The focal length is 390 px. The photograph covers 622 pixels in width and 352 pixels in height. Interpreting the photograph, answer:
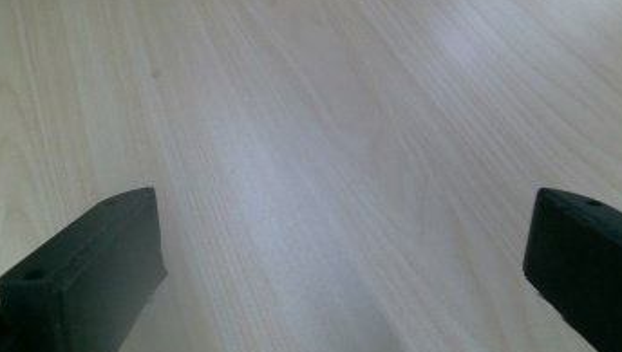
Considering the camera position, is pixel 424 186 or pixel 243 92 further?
pixel 243 92

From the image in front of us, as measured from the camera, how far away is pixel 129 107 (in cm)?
21.0

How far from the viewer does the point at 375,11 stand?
26.6cm

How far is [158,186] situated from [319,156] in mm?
80

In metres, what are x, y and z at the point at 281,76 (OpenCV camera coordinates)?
(-0.017, -0.058, 0.229)

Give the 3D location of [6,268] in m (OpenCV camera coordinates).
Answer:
(-0.128, 0.039, 0.162)

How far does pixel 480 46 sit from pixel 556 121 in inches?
2.68

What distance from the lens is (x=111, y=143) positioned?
0.20 m

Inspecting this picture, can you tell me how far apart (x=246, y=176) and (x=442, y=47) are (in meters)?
0.15

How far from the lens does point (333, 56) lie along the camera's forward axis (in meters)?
0.24

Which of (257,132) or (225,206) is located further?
(257,132)

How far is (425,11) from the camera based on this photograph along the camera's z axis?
10.60 inches

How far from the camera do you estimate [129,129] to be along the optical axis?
20.3cm

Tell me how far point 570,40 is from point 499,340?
0.21 metres

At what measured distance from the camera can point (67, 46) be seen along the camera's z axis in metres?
0.23

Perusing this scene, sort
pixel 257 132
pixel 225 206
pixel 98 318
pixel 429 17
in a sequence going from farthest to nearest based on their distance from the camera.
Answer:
pixel 429 17 → pixel 257 132 → pixel 225 206 → pixel 98 318

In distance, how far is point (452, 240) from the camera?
181 mm

